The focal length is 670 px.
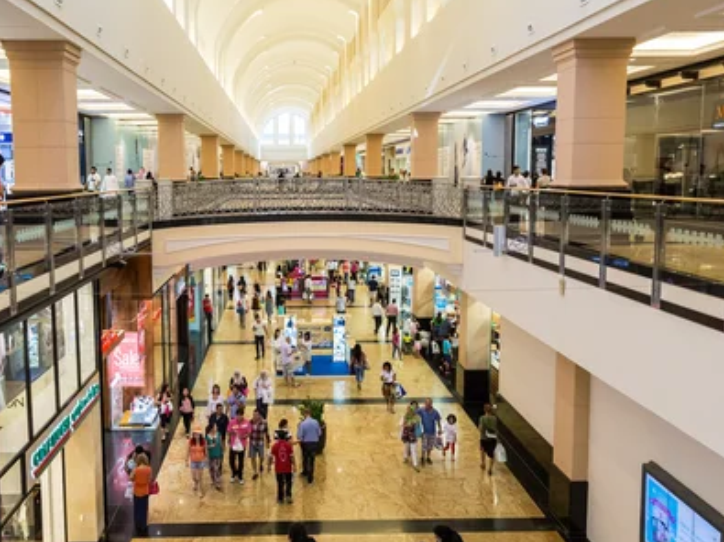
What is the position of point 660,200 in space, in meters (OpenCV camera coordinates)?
(2.88, -0.70, 6.82)

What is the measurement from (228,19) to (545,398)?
972 inches

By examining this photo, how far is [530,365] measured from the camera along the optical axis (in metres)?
13.8

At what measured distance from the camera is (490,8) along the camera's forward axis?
531 inches

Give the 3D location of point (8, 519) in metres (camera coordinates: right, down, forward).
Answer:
(-3.58, 2.52, 6.57)

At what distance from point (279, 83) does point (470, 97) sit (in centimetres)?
4988

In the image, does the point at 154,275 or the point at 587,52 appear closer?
the point at 587,52

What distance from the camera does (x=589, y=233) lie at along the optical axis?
802 centimetres

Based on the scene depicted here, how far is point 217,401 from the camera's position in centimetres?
1384

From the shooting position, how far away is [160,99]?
658 inches

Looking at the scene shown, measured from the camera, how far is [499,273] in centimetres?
1161

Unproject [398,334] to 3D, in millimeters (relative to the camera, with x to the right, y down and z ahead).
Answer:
(1143, 2030, 22020)

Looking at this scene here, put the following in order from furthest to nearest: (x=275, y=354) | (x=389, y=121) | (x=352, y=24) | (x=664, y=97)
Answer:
(x=352, y=24) > (x=389, y=121) > (x=275, y=354) > (x=664, y=97)

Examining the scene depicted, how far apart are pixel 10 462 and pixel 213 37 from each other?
26.7m

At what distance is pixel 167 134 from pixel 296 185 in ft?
21.2

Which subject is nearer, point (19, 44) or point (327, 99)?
point (19, 44)

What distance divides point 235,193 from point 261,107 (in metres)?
62.2

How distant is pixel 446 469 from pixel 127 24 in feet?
34.9

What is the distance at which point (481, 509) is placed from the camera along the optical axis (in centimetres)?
1193

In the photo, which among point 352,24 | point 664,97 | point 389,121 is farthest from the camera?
point 352,24

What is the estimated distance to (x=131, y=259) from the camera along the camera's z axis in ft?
39.1

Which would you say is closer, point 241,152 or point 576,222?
point 576,222

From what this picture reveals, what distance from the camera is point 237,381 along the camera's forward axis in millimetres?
15566
